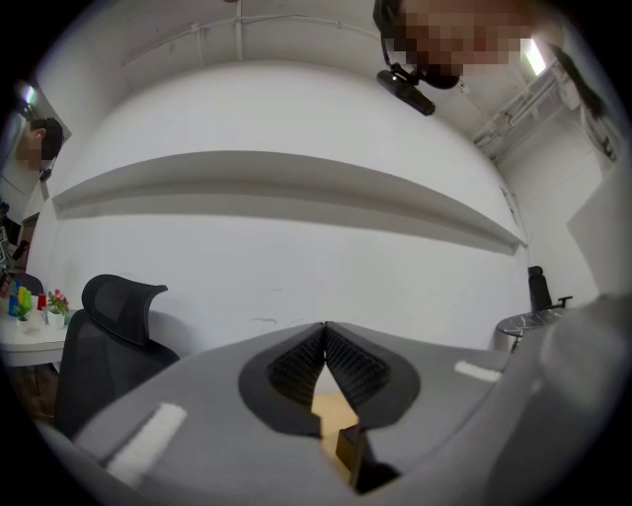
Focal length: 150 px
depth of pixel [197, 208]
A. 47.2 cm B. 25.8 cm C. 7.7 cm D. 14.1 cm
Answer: A
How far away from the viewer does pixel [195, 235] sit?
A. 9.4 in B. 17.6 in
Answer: B
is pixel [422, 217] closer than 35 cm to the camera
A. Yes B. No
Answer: B
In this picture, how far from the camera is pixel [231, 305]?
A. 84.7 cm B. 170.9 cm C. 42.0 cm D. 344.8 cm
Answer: C
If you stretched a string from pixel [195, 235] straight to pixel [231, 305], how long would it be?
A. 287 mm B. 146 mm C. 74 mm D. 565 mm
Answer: A
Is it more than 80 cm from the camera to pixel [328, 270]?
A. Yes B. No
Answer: B
